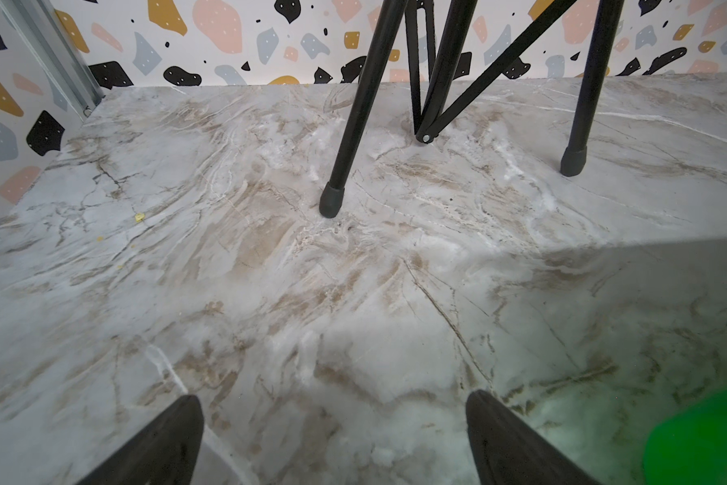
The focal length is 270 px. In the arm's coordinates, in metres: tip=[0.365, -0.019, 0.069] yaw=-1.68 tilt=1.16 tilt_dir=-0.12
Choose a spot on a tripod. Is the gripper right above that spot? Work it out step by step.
Tripod: at (431, 118)
Spot straight below the gripper: (330, 433)
Error right in the picture ~ 0.094 m
Error up in the picture ~ 0.232 m
Picture right, in the arm's axes = (cos(yaw), sin(yaw)) = (cos(-1.68), sin(-1.68)) = (-0.109, -0.994)
Picture up, in the arm's axes = (-sin(yaw), cos(yaw)) = (0.994, -0.109)
Move = error right * picture right + error up * picture up = 0.094 * (-0.109, -0.994) + 0.232 * (0.994, -0.109) = (0.220, -0.119) m
Target = tip + move = (0.365, -0.019) + (0.220, -0.119) = (0.585, -0.138) m
Length of the move = sqrt(0.220**2 + (-0.119)**2) = 0.250 m
Lined up (within 0.02 m)? 0.250 >= 0.02, so no
